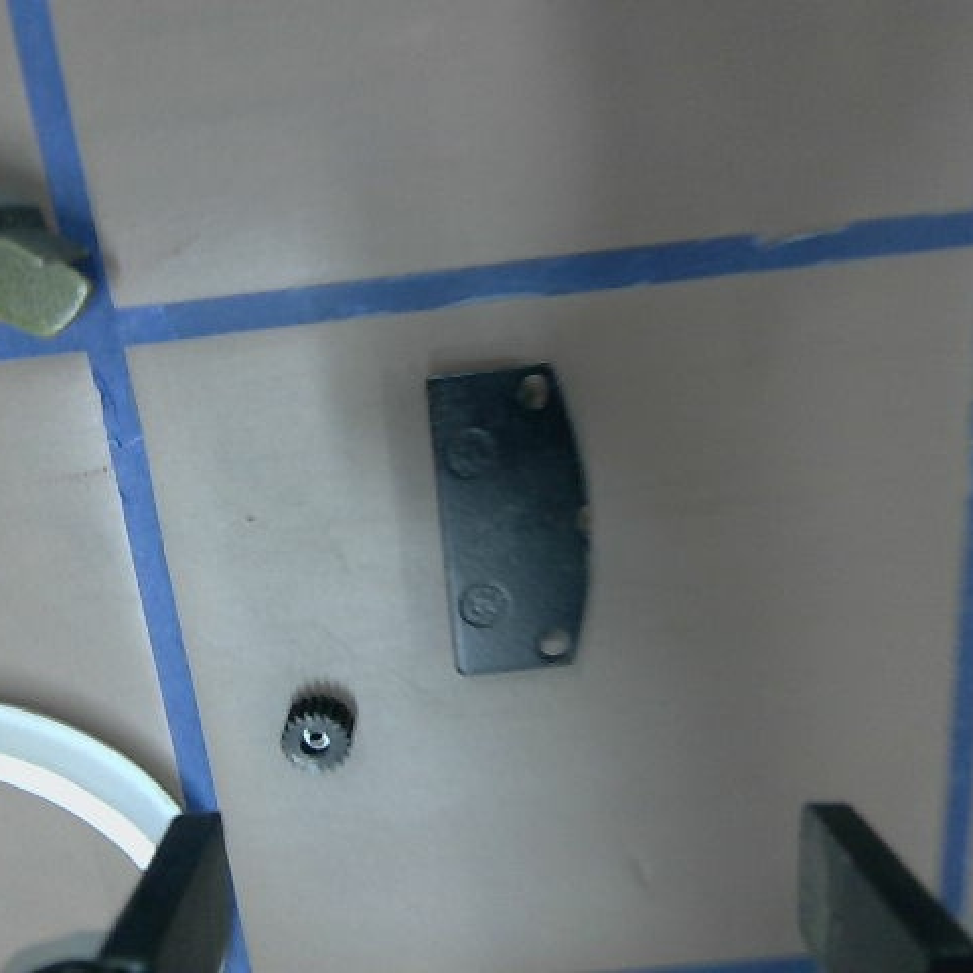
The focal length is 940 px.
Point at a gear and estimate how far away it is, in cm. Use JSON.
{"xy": [321, 720], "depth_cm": 28.0}
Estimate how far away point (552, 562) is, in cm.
26.3
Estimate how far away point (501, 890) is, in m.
0.309
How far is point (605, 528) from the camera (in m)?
0.271
